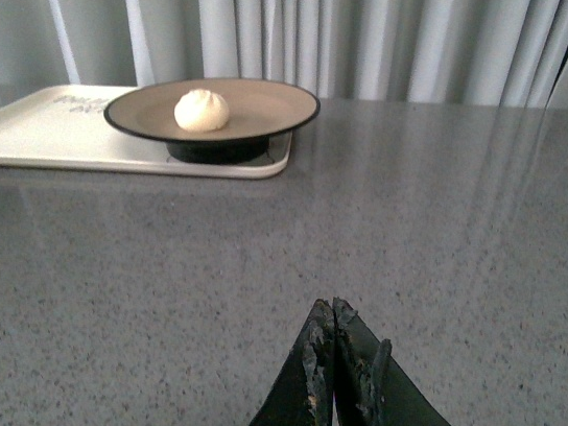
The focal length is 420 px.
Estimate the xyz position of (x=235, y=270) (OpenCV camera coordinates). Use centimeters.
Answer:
(-3.3, 4.0, 28.7)

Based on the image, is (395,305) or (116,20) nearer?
(395,305)

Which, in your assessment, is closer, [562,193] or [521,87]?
[562,193]

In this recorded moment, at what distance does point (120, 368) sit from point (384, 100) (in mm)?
575

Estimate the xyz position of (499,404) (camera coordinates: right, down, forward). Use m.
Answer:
(0.105, 0.093, 0.198)

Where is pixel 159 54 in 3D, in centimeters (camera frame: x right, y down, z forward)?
(-19.6, -24.9, 65.5)

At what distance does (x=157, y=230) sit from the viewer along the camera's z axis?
332 millimetres

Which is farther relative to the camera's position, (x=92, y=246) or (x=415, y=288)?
(x=92, y=246)

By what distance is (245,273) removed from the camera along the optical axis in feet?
0.934

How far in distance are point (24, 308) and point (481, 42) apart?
0.676 m

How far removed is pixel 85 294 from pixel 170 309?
0.059 meters

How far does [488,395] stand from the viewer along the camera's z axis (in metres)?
0.203

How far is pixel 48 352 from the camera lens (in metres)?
0.223

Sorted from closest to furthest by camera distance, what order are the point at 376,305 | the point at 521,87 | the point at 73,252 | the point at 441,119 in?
1. the point at 376,305
2. the point at 73,252
3. the point at 441,119
4. the point at 521,87

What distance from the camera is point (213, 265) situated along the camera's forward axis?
29.1 cm

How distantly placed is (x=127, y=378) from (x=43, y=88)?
0.689 m

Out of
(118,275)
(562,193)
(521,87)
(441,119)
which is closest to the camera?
(118,275)

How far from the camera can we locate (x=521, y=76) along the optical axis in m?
0.627

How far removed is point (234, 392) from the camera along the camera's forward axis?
0.203 metres

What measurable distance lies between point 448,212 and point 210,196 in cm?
21.2

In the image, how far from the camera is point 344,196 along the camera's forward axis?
0.384 meters

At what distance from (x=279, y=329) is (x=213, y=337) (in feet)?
0.123

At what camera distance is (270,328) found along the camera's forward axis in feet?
0.787
